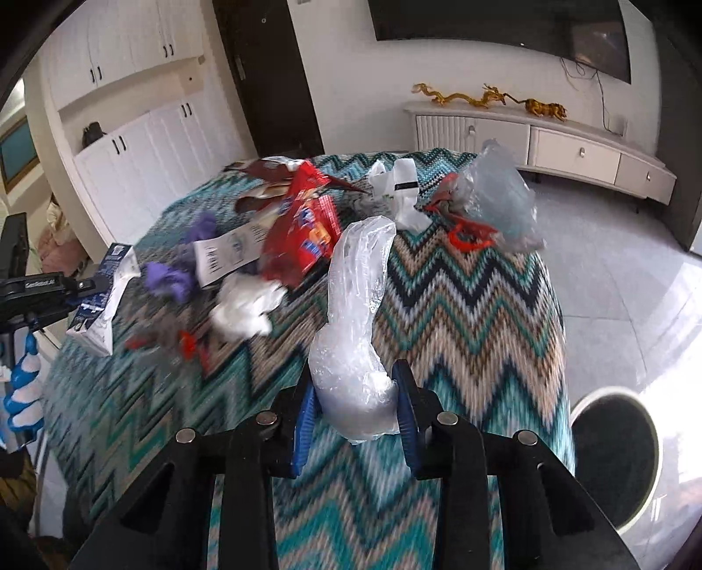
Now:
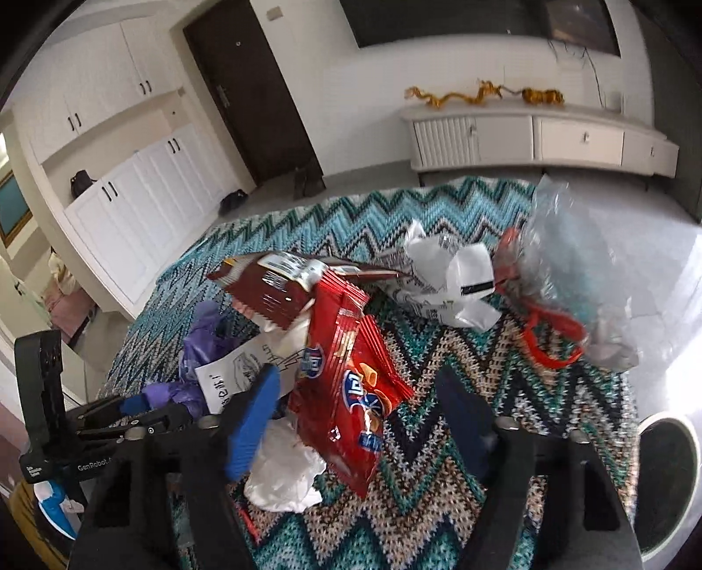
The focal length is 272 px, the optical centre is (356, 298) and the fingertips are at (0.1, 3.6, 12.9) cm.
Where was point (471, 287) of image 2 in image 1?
[401, 184]
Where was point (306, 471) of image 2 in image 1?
[264, 291]
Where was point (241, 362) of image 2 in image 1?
[232, 239]
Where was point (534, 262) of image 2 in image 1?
[464, 189]
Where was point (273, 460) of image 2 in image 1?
[239, 287]
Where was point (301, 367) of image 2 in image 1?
[276, 216]
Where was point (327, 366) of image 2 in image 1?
[292, 206]
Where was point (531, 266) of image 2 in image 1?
[461, 192]
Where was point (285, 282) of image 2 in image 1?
[277, 165]
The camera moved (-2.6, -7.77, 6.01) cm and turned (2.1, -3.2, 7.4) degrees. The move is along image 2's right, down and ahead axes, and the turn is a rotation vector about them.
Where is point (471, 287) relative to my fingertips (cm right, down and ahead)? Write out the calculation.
In image 1: (401, 184)
Lens distortion: too large to triangulate
Depth ≈ 13.3 cm
Right of the camera ≈ 6.0 cm
Down from the camera ≈ -0.6 cm
From the fingertips = (right, down, depth) - fingertips = (6.0, -0.6, 13.3) - (0.1, 3.6, 12.9) = (5.9, -4.2, 0.4) cm
Is that point where the fingertips would close? no
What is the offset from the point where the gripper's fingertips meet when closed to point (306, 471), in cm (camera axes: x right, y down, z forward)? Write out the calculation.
In image 1: (264, 291)
Lens distortion: too large to triangulate
Depth ≈ 11.9 cm
Right of the camera ≈ -2.6 cm
Down from the camera ≈ 9.0 cm
From the fingertips = (right, down, depth) - fingertips = (-2.6, 9.0, 11.9) - (0.1, 3.6, 12.9) = (-2.7, 5.4, -1.0) cm
Is that point where the fingertips would close? no
